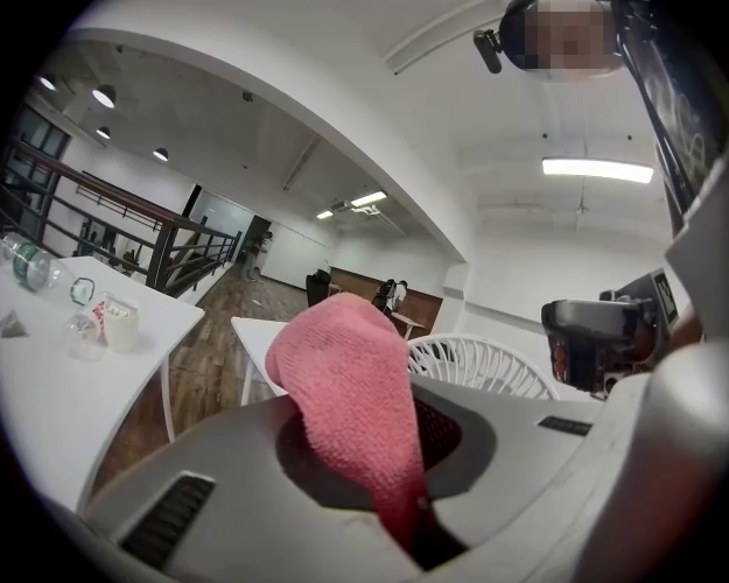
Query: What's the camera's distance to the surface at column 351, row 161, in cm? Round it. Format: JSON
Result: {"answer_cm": 313}
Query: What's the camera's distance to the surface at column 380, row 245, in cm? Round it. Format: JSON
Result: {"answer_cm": 497}
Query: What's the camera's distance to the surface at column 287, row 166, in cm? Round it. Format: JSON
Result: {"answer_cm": 400}
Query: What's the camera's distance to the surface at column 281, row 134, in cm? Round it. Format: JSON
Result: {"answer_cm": 279}
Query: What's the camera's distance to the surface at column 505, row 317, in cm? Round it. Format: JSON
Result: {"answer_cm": 221}
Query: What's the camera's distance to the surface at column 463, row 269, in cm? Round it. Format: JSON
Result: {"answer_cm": 270}
